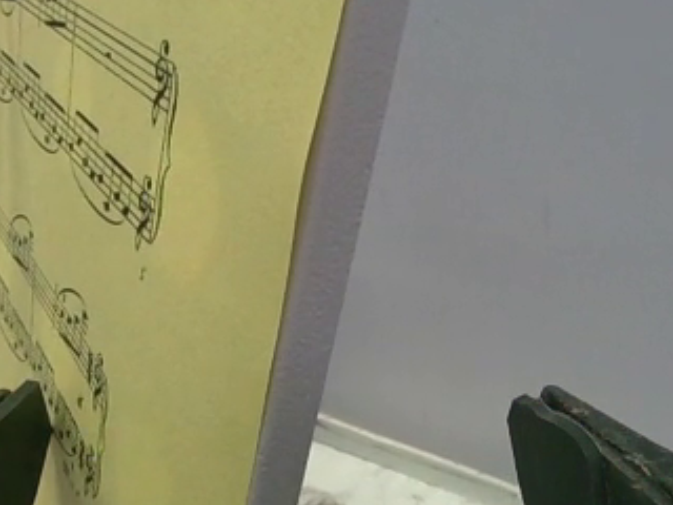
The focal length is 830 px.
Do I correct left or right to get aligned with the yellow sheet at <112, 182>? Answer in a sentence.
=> With respect to the fingers, the yellow sheet at <112, 182> is located on the left.
